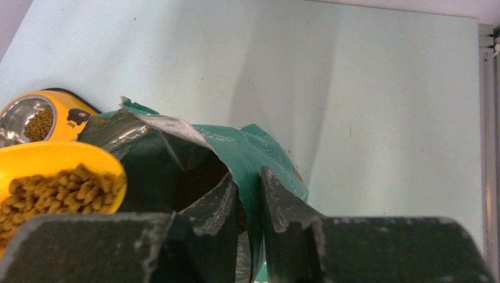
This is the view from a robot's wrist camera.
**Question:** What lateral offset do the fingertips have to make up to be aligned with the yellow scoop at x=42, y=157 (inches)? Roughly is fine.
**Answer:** 4 inches left.

